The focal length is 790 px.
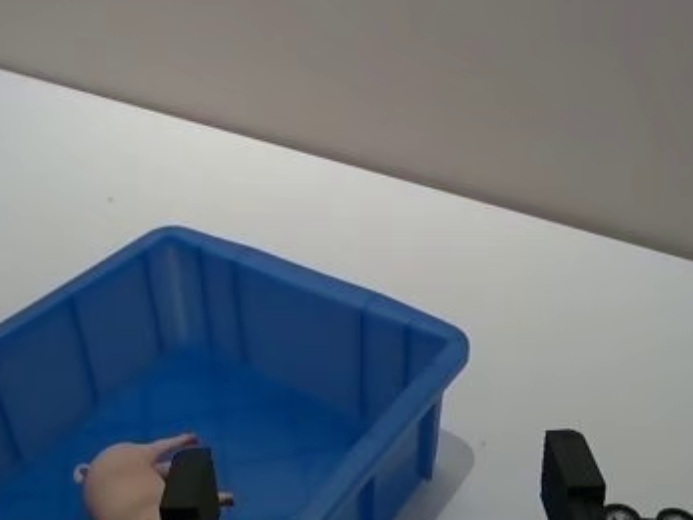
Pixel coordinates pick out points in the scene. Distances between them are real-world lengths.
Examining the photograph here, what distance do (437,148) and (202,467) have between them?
0.448m

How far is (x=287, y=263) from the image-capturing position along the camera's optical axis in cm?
37.8

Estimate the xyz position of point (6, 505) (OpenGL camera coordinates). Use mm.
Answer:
(-148, -107, -342)

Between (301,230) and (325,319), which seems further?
(301,230)

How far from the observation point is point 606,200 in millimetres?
531

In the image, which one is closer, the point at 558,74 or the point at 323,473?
the point at 323,473

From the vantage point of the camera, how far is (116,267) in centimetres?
37.9

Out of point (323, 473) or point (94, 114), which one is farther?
point (94, 114)

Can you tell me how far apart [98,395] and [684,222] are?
0.374 m

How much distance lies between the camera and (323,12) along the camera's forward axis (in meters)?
0.583

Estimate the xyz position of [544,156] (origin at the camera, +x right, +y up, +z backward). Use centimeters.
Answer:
(13.7, 7.2, -54.1)

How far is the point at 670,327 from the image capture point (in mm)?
448

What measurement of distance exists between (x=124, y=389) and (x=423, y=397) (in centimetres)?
17.5

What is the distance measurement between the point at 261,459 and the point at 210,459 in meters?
0.202

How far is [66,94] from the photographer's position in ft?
2.472

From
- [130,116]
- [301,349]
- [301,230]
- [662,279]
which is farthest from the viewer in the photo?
[130,116]

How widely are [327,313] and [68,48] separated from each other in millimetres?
527

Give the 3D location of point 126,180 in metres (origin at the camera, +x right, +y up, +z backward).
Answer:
(-0.169, 0.061, -0.605)

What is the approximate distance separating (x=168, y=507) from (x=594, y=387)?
300 mm

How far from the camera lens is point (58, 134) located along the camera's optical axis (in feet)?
2.222

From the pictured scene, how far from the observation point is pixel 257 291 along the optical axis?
1.256 ft

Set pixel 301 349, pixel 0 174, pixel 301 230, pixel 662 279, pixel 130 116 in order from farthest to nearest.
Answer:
pixel 130 116
pixel 0 174
pixel 301 230
pixel 662 279
pixel 301 349

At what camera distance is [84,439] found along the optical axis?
374 millimetres
